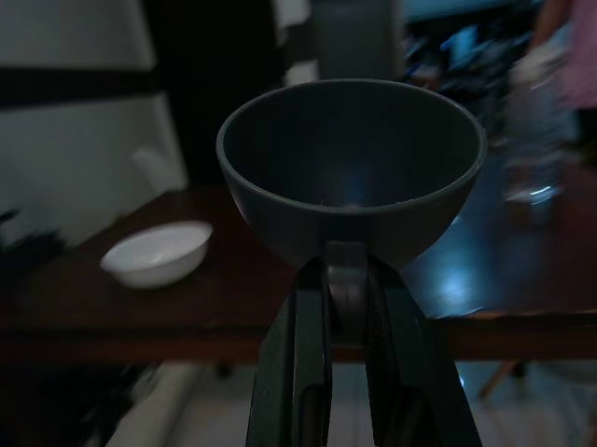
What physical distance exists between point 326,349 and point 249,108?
9.6 centimetres

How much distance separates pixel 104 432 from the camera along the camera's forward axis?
107.6cm

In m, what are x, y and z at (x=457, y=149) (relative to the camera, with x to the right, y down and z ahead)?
(0.054, -0.023, 0.129)

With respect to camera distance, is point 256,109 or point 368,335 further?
point 256,109

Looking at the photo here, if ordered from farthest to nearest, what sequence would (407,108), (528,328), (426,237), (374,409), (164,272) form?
(164,272), (528,328), (407,108), (426,237), (374,409)

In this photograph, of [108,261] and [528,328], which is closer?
[528,328]

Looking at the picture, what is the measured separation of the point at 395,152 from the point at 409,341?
0.332ft

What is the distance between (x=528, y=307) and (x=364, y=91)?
30.4 centimetres

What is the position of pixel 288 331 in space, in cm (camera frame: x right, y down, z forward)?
(-0.2, 2.3, 7.6)

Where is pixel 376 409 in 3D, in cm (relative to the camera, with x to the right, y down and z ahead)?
(1.6, 3.9, 7.7)

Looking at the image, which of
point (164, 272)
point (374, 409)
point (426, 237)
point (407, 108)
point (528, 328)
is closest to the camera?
point (374, 409)

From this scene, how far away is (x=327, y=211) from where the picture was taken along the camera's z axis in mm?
95

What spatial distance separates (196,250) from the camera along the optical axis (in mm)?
504

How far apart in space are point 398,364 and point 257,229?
0.065 meters

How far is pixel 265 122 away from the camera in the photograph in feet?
0.485

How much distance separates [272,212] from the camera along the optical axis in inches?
4.10

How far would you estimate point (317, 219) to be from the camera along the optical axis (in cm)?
9.8

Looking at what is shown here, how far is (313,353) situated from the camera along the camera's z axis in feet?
0.231

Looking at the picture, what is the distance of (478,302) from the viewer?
0.367 metres

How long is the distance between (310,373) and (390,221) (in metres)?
0.046

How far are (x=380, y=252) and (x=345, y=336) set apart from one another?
26 millimetres

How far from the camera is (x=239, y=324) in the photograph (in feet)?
1.310

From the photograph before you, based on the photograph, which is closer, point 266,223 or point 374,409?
point 374,409
